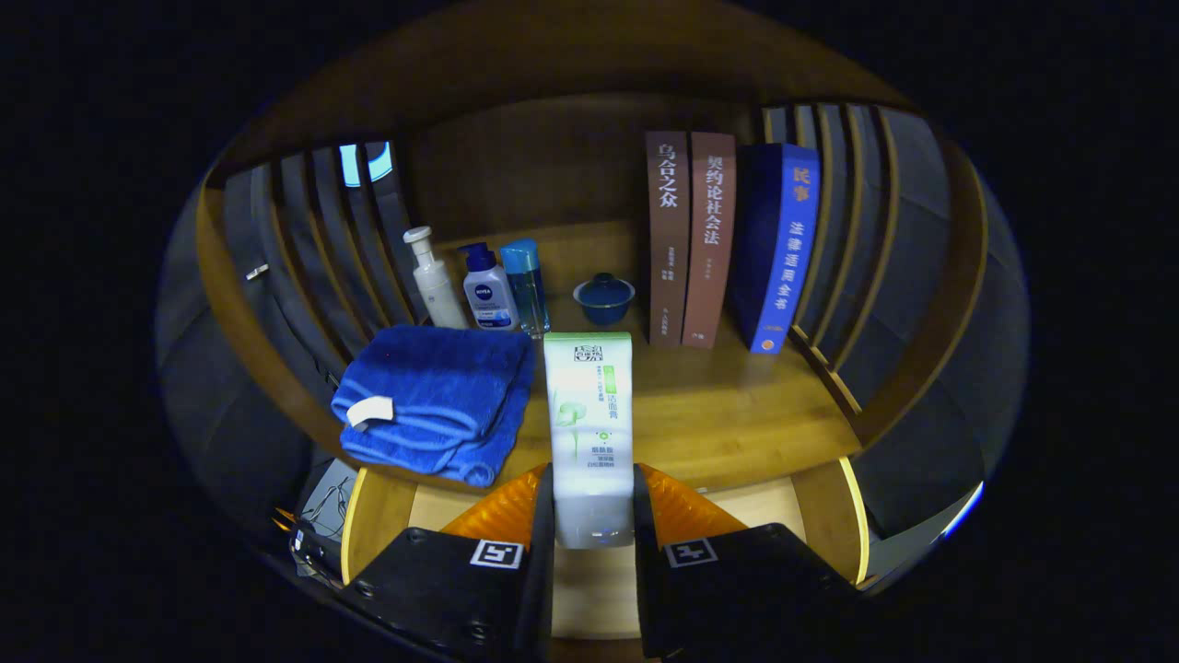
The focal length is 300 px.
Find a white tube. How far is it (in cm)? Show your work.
Position in the image: (587, 357)
Edges: (552, 440), (632, 439)
Apparent size = sqrt((632 - 552)^2 + (440 - 439)^2) = 80 px
Physical size: about 3.4 cm
Depth = focal length * physical size / apparent size = 300 * 3.4 / 80 = 12.8 cm
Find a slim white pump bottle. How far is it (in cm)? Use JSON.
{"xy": [431, 277], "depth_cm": 32.0}
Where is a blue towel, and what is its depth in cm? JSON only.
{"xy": [452, 374], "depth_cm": 24.5}
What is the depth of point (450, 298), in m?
0.351
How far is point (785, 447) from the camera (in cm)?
21.6
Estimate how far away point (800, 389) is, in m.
0.270
